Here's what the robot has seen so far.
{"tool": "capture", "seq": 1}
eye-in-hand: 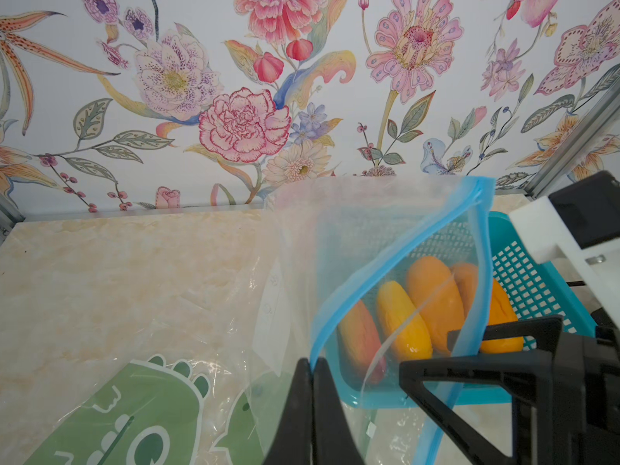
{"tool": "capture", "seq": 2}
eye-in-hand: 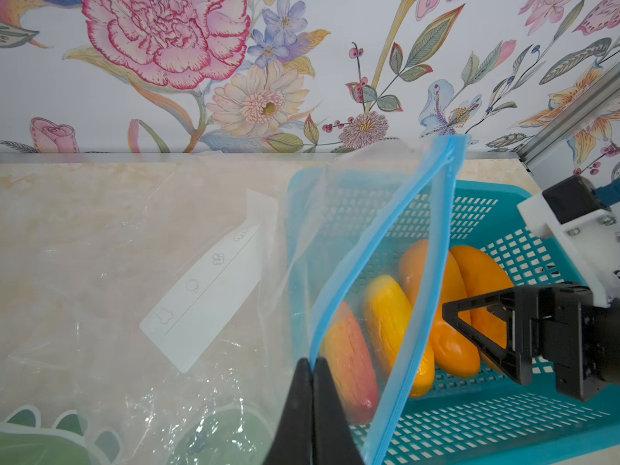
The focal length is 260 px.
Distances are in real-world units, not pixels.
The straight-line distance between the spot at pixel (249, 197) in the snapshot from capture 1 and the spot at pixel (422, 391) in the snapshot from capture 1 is 480 millimetres.
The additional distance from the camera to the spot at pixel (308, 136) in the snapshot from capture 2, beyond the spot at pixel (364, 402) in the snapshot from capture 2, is 207 millimetres.
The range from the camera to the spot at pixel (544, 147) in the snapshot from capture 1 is 618 millimetres.
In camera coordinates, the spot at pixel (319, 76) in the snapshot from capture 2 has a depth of 349 millimetres.
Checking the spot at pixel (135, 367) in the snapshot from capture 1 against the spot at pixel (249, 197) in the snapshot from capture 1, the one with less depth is the spot at pixel (135, 367) in the snapshot from capture 1.
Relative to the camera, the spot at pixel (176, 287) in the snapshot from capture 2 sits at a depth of 296 millimetres.
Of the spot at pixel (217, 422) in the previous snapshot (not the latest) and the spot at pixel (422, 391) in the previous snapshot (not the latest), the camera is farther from the spot at pixel (217, 422) in the previous snapshot (not the latest).
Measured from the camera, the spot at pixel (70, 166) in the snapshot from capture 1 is 447 millimetres away.
